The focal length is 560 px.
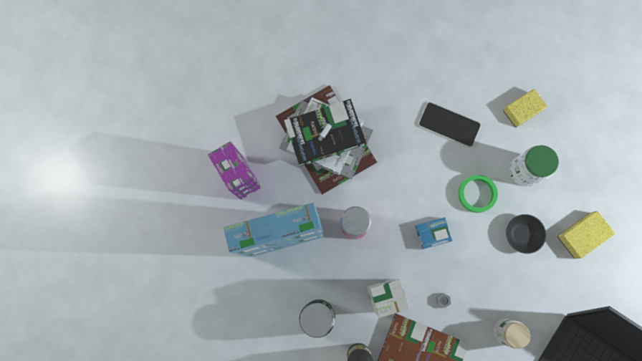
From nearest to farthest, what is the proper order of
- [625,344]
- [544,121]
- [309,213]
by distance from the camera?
[309,213] → [625,344] → [544,121]

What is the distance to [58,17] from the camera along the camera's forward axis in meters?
1.593

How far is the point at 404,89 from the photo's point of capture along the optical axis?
4.984ft

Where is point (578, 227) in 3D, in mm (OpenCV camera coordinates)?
(644, 117, 1400)

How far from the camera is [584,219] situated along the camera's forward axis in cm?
140.5

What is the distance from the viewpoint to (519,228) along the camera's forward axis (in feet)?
4.727

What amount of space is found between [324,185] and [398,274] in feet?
0.978

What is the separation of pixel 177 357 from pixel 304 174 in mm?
569

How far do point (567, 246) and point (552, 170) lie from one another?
215 mm

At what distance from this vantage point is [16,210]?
1502 millimetres

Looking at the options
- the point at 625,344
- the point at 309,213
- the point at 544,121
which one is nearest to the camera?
the point at 309,213

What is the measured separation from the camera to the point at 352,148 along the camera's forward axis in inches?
56.59

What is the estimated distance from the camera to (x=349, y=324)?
1.419 metres

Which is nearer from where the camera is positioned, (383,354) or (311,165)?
(383,354)

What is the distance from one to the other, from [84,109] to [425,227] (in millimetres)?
978

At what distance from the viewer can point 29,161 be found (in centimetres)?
152.4

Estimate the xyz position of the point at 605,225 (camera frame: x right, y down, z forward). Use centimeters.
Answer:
(71.1, 11.4, 139.8)

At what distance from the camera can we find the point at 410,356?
1.378m

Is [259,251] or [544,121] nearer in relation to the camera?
[259,251]

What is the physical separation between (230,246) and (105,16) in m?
0.847

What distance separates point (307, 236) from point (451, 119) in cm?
51.8

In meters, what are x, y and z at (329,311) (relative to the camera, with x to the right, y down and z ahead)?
(0.019, 0.302, 1.290)
